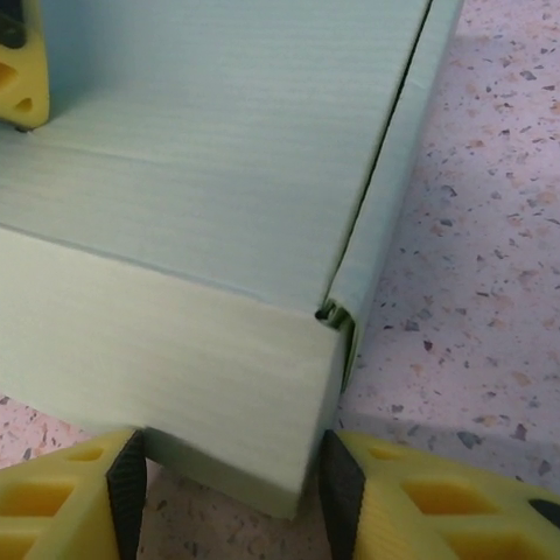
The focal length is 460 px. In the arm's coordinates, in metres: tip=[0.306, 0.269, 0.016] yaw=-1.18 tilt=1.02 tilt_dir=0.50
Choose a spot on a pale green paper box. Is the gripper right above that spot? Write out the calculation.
Pale green paper box: pixel (179, 175)
Going straight down, the gripper lands at: (233, 454)
Error right in the image ≈ -0.004 m
Error up in the image ≈ 0.044 m
Image right, in the arm's axes = (cos(yaw), sin(yaw)) = (cos(-1.18), sin(-1.18)) = (0.381, -0.925)
Image up, in the arm's axes = (-sin(yaw), cos(yaw)) = (0.925, 0.381)
Move = error right * image right + error up * image up = -0.004 * (0.381, -0.925) + 0.044 * (0.925, 0.381) = (0.039, 0.020) m
Target = tip + move = (0.306, 0.269) + (0.039, 0.020) = (0.345, 0.289) m
Distance to move = sqrt(0.039^2 + 0.020^2) = 0.044 m
Lined up (within 0.02 m)? 0.044 >= 0.02, so no
